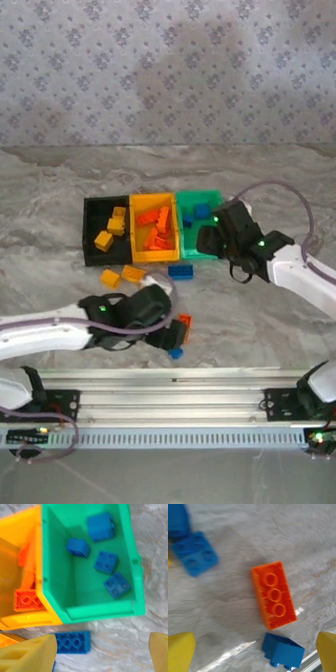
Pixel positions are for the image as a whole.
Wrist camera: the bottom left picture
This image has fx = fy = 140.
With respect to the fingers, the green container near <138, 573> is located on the right.
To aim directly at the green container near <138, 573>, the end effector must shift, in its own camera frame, up.
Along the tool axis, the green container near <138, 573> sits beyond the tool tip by seven centimetres.
